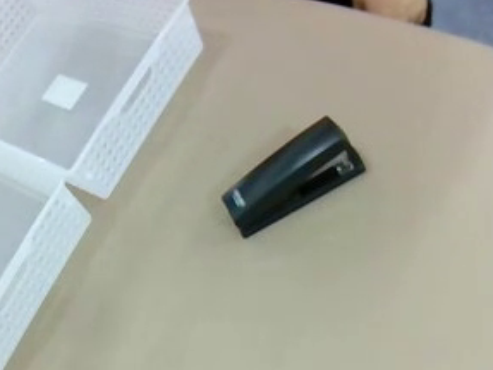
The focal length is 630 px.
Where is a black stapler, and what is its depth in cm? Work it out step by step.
Location: (318, 162)
Endpoints: (229, 210), (347, 142)
Size in the image = √((347 - 229)² + (210 - 142)²) = 136 px
Physical size ≈ 10.8 cm
Depth = focal length × physical size / size in the image = 630 × 10.8 / 136 = 50.0 cm
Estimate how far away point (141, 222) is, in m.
0.572
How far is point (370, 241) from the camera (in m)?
0.483
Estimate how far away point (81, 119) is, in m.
0.644
